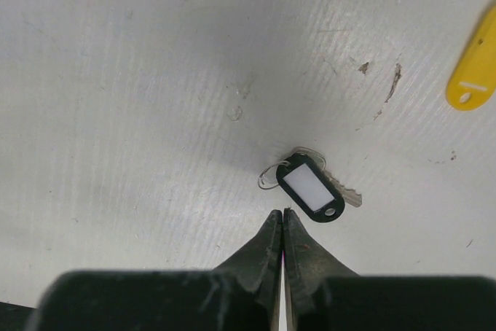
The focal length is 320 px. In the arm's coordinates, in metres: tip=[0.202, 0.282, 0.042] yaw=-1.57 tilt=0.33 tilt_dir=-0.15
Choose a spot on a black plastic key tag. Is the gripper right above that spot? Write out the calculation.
Black plastic key tag: pixel (303, 180)
Spot straight below the gripper: (280, 190)
Gap right in the picture: about 0.012 m
Gap up in the picture: about 0.006 m
Picture right, in the arm's axes = (cos(yaw), sin(yaw)) = (cos(-1.57), sin(-1.57)) = (0.001, -1.000)
Picture up, in the arm's axes = (-sin(yaw), cos(yaw)) = (1.000, 0.001)
Move = gap right * picture right + gap up * picture up = 0.012 * (0.001, -1.000) + 0.006 * (1.000, 0.001) = (0.006, -0.012) m
Goal = tip + move = (0.202, 0.282) + (0.006, -0.012) = (0.208, 0.270) m
Length of the move = sqrt(0.006^2 + (-0.012)^2) = 0.013 m
Lined up (within 0.02 m)? 0.013 < 0.02, so yes
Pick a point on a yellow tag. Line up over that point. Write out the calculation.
Yellow tag: pixel (491, 52)
Spot straight below the gripper: (280, 190)
Gap right in the picture: about 0.092 m
Gap up in the picture: about 0.068 m
Picture right, in the arm's axes = (cos(yaw), sin(yaw)) = (cos(-1.57), sin(-1.57)) = (0.001, -1.000)
Picture up, in the arm's axes = (-sin(yaw), cos(yaw)) = (1.000, 0.001)
Move = gap right * picture right + gap up * picture up = 0.092 * (0.001, -1.000) + 0.068 * (1.000, 0.001) = (0.068, -0.092) m
Goal = tip + move = (0.202, 0.282) + (0.068, -0.092) = (0.270, 0.190) m
Length of the move = sqrt(0.068^2 + (-0.092)^2) = 0.114 m
Lined up already (within 0.02 m)? 0.114 >= 0.02, so no
